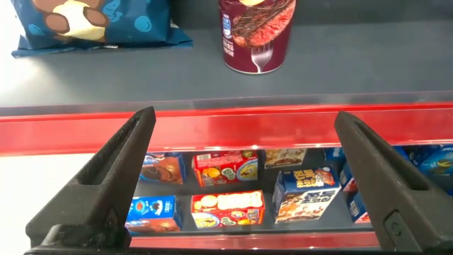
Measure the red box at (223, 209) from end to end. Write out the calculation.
Physical size ≈ 14.4 cm
Edges: (191, 212), (264, 206)
Size in pixels = sqrt((264 - 191)^2 + (212 - 206)^2) = 73 px
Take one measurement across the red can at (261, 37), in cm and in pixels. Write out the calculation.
Physical size ≈ 5.9 cm
Edges: (223, 37), (289, 37)
Size in pixels = 289 - 223 = 66 px
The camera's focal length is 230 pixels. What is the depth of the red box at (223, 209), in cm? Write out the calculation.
Distance from the camera = focal length * physical size / size in pixels = 230 * 14.4 / 73 = 45.4 cm
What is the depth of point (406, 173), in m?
0.08
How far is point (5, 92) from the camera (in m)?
0.21
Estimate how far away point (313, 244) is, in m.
0.49
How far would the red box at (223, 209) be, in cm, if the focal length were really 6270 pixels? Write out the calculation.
Distance from the camera = focal length * physical size / size in pixels = 6270 * 14.4 / 73 = 1236.8 cm
